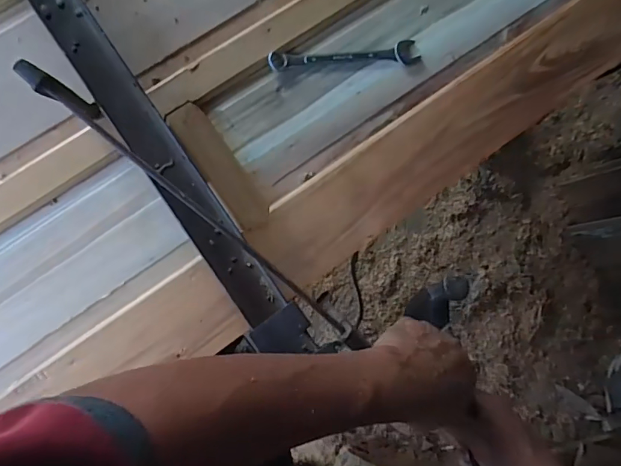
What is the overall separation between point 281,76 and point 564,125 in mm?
1194

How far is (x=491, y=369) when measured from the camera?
1.38 metres

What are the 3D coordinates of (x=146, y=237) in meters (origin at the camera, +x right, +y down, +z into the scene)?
(-0.199, 0.005, 0.554)

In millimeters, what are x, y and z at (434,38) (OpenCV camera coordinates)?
(168, -266, 646)

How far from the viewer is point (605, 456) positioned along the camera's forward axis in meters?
1.38

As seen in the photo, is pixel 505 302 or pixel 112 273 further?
pixel 505 302

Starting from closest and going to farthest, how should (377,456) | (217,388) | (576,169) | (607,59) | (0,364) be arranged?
(217,388) < (0,364) < (607,59) < (377,456) < (576,169)

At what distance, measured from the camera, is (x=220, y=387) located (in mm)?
268

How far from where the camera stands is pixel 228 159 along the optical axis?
581mm

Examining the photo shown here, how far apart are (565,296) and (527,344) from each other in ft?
0.59

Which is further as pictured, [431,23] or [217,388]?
[431,23]

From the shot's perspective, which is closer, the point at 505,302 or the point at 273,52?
the point at 273,52

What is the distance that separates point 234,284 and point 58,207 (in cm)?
23.1

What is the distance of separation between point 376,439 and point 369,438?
22 millimetres

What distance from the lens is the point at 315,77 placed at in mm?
605

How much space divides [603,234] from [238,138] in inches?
46.79

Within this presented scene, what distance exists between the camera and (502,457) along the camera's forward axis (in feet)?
1.45

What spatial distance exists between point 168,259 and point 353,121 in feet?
0.97

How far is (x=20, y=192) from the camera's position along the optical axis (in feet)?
1.76

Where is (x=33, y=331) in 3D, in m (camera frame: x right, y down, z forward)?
(-0.324, 0.114, 0.530)

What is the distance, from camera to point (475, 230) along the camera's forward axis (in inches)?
55.20

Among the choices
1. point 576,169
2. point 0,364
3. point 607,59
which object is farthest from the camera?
point 576,169

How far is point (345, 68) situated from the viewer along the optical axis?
2.014 ft
